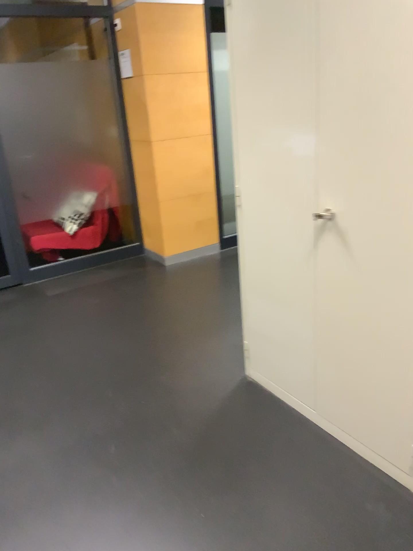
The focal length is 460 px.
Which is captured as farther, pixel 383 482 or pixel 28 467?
pixel 28 467

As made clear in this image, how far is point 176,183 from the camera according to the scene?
4.00 meters

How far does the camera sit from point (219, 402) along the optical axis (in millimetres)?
2219

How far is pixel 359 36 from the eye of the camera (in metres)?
1.36

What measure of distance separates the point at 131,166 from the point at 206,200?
0.76 meters

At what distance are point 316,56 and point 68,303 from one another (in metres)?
2.58

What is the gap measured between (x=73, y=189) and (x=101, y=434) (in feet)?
8.34

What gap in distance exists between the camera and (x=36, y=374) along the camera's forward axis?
2564 millimetres

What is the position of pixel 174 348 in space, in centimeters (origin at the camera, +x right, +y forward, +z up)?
(-19, 273, -47)

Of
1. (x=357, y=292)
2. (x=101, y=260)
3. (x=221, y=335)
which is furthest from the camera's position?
(x=101, y=260)

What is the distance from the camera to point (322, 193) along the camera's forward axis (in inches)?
64.8

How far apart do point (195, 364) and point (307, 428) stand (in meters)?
0.78

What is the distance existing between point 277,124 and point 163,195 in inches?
90.6

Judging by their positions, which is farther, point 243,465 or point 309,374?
point 309,374

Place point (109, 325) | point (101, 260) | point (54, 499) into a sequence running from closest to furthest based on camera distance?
point (54, 499), point (109, 325), point (101, 260)

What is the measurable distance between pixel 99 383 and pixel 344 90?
1833 millimetres

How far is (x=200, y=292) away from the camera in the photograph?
349 cm

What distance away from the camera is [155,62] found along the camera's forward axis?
11.8 ft

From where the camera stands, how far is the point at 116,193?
4301mm

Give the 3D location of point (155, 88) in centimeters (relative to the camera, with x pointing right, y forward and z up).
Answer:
(-40, 367, 145)

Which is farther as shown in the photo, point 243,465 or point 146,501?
point 243,465

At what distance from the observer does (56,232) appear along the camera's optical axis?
4.07m

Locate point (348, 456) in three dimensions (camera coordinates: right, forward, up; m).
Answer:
(0.57, 1.82, -0.74)
